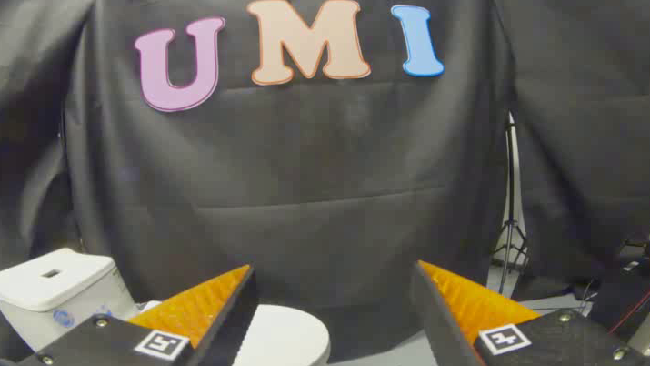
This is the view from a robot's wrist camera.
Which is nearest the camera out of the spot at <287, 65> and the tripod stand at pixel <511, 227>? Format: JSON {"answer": "spot at <287, 65>"}
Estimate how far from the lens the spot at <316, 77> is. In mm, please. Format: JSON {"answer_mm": 848}
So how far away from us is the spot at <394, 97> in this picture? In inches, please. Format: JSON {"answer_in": 35.9}
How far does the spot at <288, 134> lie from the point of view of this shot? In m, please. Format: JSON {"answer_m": 0.856}
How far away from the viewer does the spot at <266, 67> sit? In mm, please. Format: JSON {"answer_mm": 808}
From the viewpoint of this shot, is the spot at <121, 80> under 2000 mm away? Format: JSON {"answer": true}
